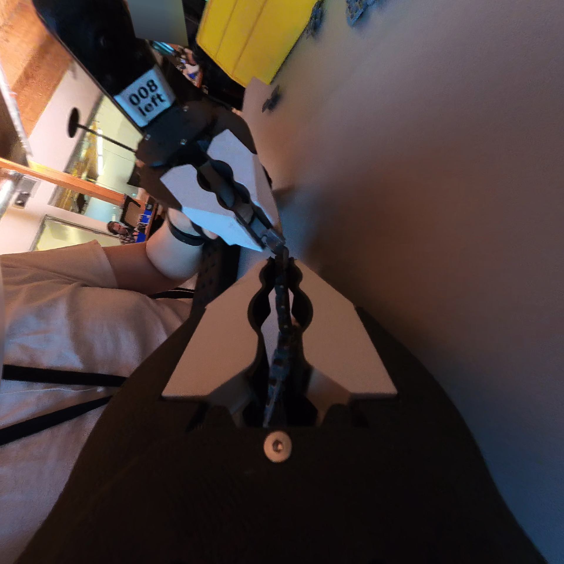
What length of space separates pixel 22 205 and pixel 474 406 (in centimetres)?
599.0

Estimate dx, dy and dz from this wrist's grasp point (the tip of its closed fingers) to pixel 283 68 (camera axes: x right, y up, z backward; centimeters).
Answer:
(0.3, 27.1, -16.1)

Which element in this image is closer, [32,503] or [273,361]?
[273,361]

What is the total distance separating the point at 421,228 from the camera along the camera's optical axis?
10.6cm

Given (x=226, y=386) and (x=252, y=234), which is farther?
(x=252, y=234)

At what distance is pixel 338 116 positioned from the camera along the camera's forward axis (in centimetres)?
18.2

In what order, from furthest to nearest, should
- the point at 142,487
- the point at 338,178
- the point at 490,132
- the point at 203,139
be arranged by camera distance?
the point at 203,139 > the point at 338,178 > the point at 490,132 > the point at 142,487

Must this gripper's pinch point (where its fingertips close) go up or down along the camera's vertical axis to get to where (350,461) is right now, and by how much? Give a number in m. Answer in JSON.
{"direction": "down", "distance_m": 0.049}

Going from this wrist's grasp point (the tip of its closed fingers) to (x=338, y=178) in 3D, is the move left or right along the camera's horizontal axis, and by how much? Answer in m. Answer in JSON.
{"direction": "right", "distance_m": 0.040}

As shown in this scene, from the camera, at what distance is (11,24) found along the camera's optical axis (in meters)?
3.487

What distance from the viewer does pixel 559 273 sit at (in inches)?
2.70

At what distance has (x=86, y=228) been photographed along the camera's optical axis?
4532 mm

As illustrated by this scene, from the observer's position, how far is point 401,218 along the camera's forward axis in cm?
11.6

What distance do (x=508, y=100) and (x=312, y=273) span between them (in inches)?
3.94

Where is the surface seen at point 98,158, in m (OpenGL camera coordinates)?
(-3.782, 2.549, -4.871)

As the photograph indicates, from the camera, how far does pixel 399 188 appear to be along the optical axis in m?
0.120

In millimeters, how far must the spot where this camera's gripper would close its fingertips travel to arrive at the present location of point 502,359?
112

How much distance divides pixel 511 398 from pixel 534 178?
0.234ft

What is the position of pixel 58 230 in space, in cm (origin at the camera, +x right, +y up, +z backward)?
(-418.0, 96.6, -443.4)

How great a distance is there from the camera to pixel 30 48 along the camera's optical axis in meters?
3.740

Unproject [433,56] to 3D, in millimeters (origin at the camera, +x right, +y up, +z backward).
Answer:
(79, 117, -123)

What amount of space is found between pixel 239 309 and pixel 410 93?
148mm

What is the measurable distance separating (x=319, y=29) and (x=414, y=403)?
352mm

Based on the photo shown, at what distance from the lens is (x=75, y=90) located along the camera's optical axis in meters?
4.516

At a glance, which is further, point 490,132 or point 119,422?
point 490,132

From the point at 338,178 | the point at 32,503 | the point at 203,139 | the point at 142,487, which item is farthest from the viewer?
the point at 32,503

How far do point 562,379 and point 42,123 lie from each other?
6512mm
